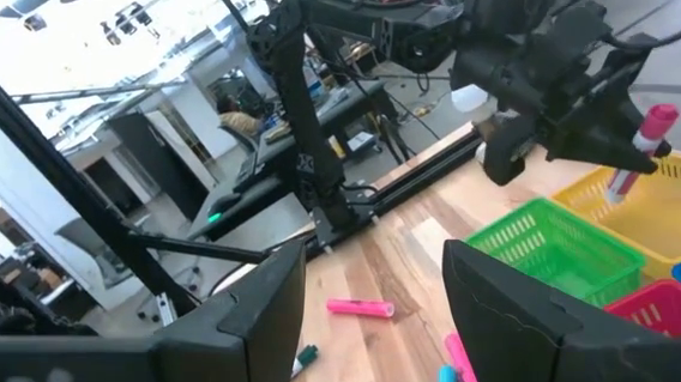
**How far off is the spot at 115,277 from whoever took this picture? A rough figure will do. Spell it out.**
three hundred twenty-three centimetres

**Estimate how far from the lens the spot at 362,134 is. A rough figure will do. Spell it out.**
three hundred sixty-six centimetres

**Which is nearer to us in this shot, the spot at 313,259 or the spot at 228,89?**
the spot at 313,259

**Camera distance of the spot at 458,66? A rough figure will do. Spell it out.**
forty-one centimetres

**how far is the spot at 362,134 from the spot at 313,259 in real life
A rough figure will do. Spell it out.**
two hundred ninety-eight centimetres

